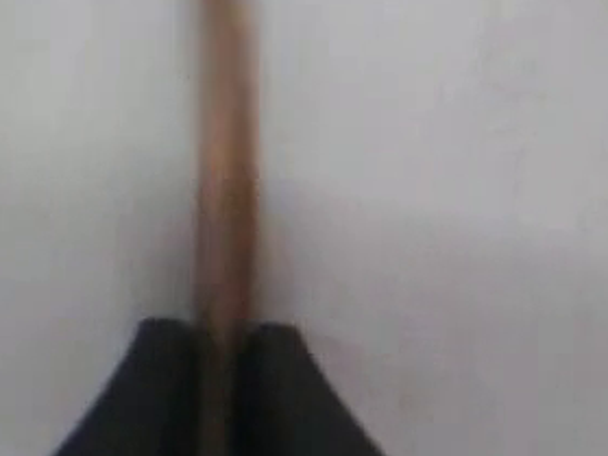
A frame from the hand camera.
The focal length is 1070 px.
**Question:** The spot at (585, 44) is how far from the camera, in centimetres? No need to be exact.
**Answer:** 12 centimetres.

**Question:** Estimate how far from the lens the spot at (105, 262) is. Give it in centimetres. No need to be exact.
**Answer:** 12 centimetres.

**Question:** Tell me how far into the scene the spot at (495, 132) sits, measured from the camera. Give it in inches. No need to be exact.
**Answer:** 5 inches.

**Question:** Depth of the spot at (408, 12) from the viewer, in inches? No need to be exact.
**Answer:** 5 inches.

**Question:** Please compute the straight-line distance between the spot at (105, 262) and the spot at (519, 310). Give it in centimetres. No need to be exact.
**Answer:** 4 centimetres.

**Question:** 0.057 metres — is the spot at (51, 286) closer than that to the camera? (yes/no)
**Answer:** No.

